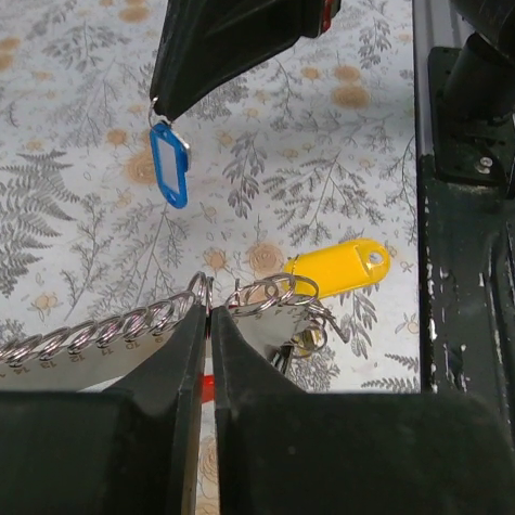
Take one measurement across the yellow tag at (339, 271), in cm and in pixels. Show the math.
True size ≈ 2.0 cm
Edges: (332, 247), (345, 292)
Apparent size = √((345 - 332)² + (292 - 247)²) = 47 px
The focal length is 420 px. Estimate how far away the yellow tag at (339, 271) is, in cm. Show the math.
Depth = focal length · true size / apparent size = 420 · 2.0 / 47 = 17.9 cm
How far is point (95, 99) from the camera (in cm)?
44.2
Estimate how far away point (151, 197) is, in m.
0.364
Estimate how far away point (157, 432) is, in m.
0.045
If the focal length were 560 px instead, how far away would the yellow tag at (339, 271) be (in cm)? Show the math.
Depth = focal length · true size / apparent size = 560 · 2.0 / 47 = 23.8 cm
